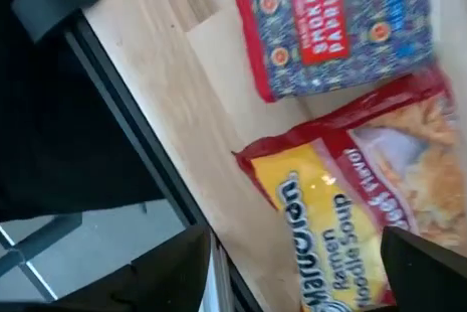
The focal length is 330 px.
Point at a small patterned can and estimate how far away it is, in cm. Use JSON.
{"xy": [328, 44], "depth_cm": 14.3}
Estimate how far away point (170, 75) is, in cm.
20.7
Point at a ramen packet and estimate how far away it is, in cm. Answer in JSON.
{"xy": [358, 174], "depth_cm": 15.6}
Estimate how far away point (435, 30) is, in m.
0.171
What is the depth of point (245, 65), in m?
0.196
